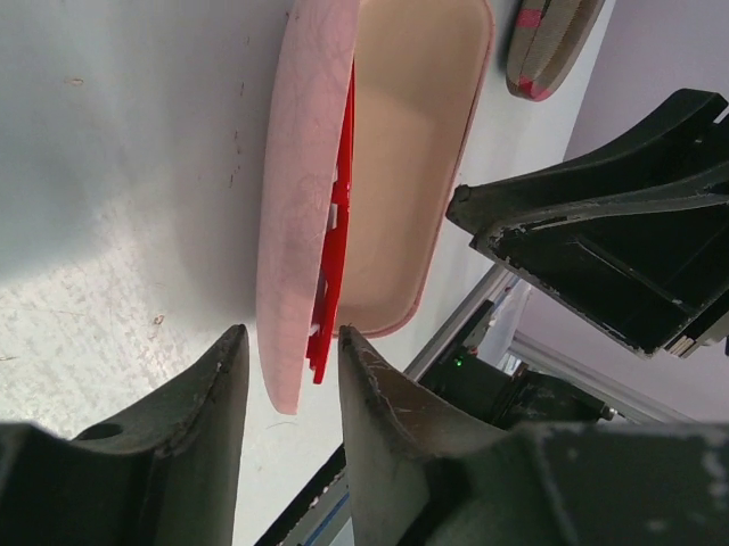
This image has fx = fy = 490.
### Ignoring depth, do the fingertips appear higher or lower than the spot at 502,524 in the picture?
Higher.

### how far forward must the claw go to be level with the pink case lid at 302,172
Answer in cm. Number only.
2.0

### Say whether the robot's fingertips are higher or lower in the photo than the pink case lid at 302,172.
Lower.

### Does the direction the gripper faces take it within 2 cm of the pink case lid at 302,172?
No.

